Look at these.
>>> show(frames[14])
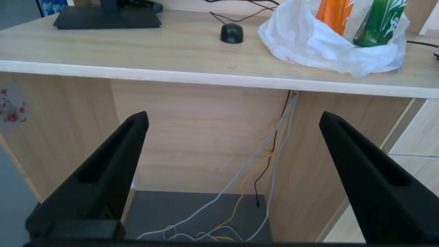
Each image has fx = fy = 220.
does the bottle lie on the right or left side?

right

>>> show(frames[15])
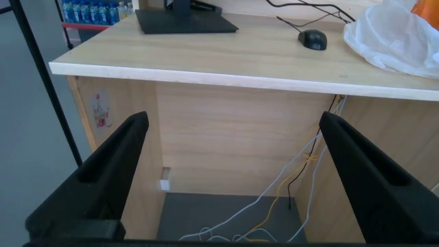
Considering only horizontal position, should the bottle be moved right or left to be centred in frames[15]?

right

